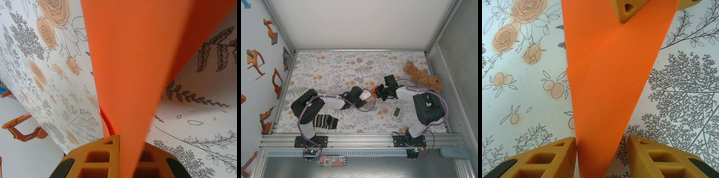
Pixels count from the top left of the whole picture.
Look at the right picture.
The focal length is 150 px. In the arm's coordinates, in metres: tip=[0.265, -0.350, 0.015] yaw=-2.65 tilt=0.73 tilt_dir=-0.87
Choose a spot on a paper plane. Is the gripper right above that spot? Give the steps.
Paper plane: at (604, 92)
Spot straight below the gripper: (601, 143)
Offset right in the picture ≈ 0.004 m
Offset up in the picture ≈ 0.032 m
Picture right, in the arm's axes = (cos(yaw), sin(yaw)) = (cos(-2.65), sin(-2.65)) = (-0.882, -0.472)
Picture up, in the arm's axes = (-sin(yaw), cos(yaw)) = (0.472, -0.882)
Move = offset right × picture right + offset up × picture up = 0.004 × (-0.882, -0.472) + 0.032 × (0.472, -0.882) = (0.012, -0.030) m
New position = tip + move = (0.265, -0.350) + (0.012, -0.030) = (0.277, -0.380) m
Distance to move = √(0.012² + (-0.030)²) = 0.032 m
Lined up (within 0.02 m)? 0.032 ≥ 0.02, so no
